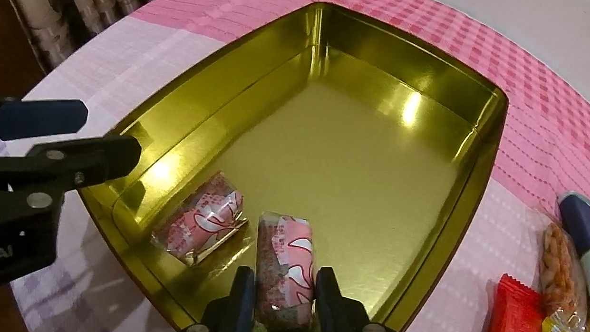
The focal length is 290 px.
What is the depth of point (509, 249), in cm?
15.2
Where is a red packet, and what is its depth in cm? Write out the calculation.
Position in the image: (209, 215)
Endpoints: (169, 253), (237, 191)
Size in pixels = √((237 − 169)² + (253 − 191)²) = 92 px
Real size ≈ 4.4 cm
Distance from the camera = focal length × real size ÷ size in pixels = 290 × 4.4 ÷ 92 = 13.9 cm
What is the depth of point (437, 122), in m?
0.20
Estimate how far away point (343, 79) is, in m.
0.22
